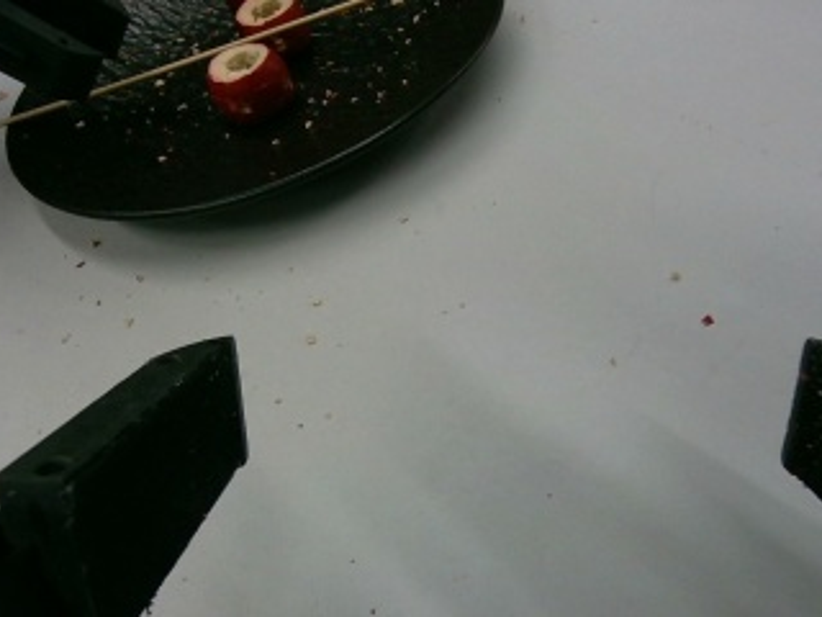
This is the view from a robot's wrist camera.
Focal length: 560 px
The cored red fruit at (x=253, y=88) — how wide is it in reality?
Somewhere near 2.8 centimeters.

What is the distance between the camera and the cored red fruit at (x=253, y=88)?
Depth: 20.0 centimeters.

